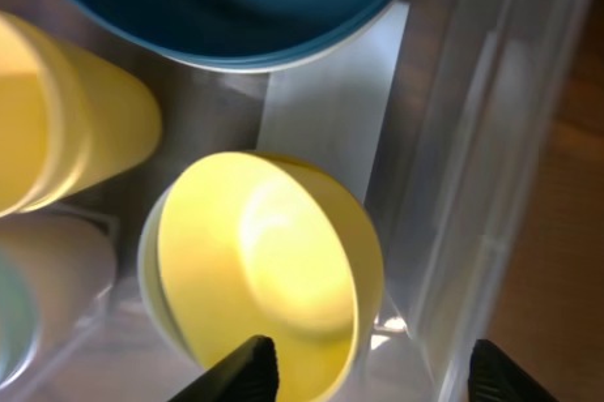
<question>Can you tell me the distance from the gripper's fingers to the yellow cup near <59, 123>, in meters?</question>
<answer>roughly 0.142m</answer>
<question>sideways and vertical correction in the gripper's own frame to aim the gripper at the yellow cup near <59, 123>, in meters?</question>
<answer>The alignment correction needed for the yellow cup near <59, 123> in the gripper's frame is 0.112m left and 0.039m up.</answer>
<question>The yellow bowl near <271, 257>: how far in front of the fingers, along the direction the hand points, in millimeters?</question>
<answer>Estimated 138mm.</answer>
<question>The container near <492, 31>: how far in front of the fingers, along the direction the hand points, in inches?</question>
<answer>8.2in in the pointing direction.</answer>
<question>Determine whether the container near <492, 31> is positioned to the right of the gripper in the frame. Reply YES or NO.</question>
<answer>YES.</answer>
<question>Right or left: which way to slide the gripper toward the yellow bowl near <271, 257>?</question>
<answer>Should be left.</answer>
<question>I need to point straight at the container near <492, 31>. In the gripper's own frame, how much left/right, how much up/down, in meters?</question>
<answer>Aligning the claw with the container near <492, 31> in the gripper's own frame takes 0.074m right and 0.067m up.</answer>
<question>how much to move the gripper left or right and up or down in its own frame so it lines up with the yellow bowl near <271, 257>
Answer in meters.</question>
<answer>It's 0.056m left and 0.050m down in the gripper's frame.</answer>
